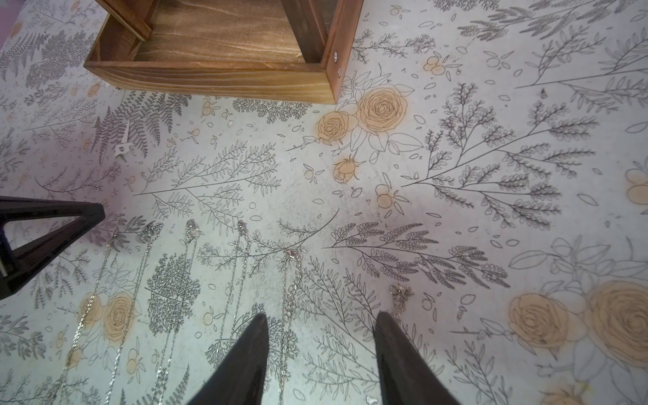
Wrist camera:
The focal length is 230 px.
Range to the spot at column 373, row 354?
13.8 cm.
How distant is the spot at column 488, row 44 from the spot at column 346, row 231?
16.4 cm.
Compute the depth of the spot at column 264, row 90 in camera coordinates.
19.5 cm.
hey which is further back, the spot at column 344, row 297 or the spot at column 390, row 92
The spot at column 390, row 92.
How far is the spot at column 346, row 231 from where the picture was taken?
16.1 cm.
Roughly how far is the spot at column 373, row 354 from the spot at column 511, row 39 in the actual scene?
22.3 cm.
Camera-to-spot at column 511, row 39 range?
16.1 cm.
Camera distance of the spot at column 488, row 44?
16.5 cm.
